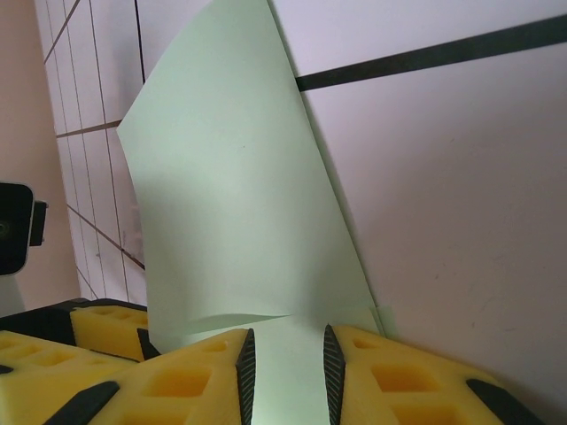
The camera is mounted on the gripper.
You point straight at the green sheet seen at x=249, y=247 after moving 0.5 inches left and 0.4 inches up.
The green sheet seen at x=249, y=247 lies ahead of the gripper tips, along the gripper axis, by 1.2 inches.
